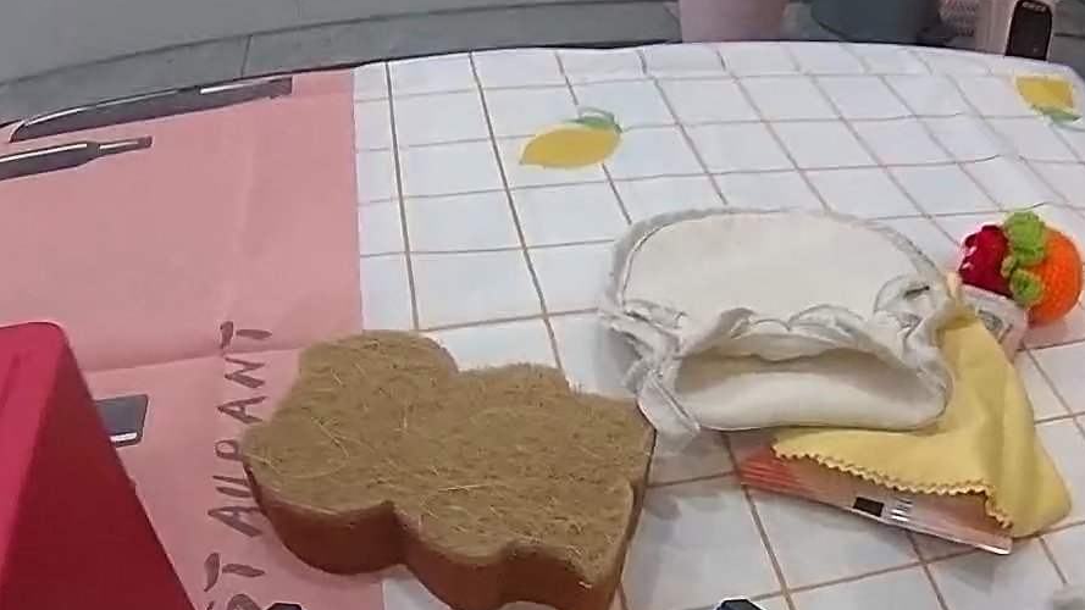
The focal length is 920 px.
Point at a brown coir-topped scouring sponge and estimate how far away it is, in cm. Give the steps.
Position in the image: (453, 471)
Opposite edges: (411, 576), (472, 367)
Apparent span = sqrt((472 - 411)**2 + (576 - 367)**2) = 218 px
Real span ~ 6.6 cm
Depth = focal length * real span / apparent span = 920 * 6.6 / 218 = 27.9 cm
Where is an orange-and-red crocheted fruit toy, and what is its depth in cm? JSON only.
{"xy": [1027, 264], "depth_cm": 32.4}
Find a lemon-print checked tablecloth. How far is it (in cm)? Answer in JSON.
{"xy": [752, 136], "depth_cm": 44.9}
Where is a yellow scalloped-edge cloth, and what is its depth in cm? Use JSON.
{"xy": [990, 428], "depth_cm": 27.0}
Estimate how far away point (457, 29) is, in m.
1.516
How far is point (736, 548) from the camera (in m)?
0.273
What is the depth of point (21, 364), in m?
0.164
